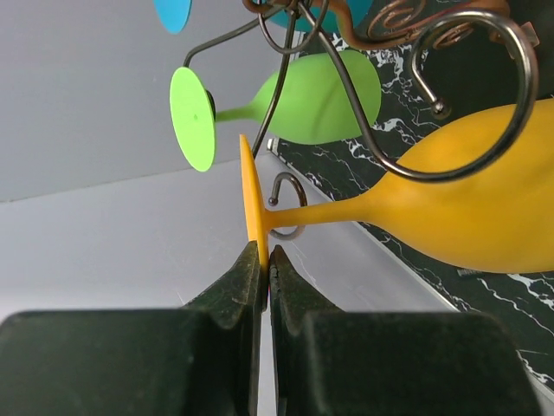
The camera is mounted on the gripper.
The image puts the point at (406, 57) at a depth of 0.453 meters.
Going straight from the point at (214, 276) to the point at (505, 96) covers 0.417 meters.
From the viewpoint of this photo, the point at (28, 70) is 0.443 meters away.
